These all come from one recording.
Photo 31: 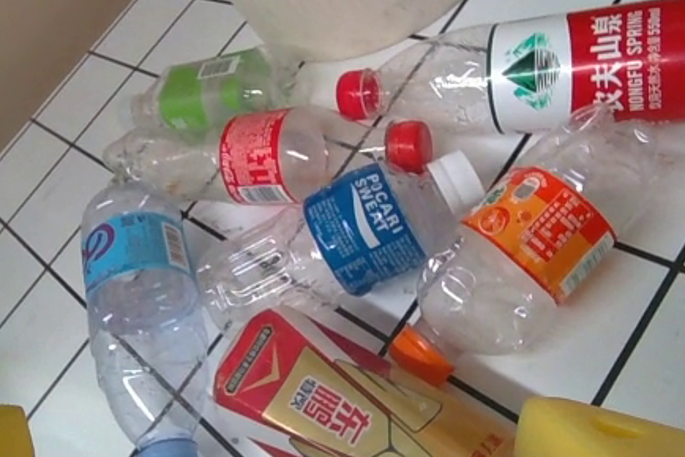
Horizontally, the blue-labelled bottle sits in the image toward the left.
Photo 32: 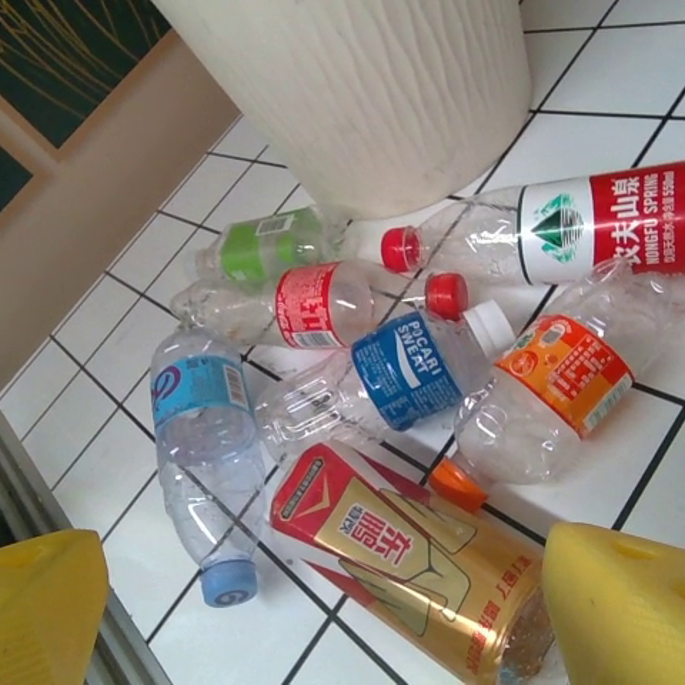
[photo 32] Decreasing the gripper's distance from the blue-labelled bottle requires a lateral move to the left.
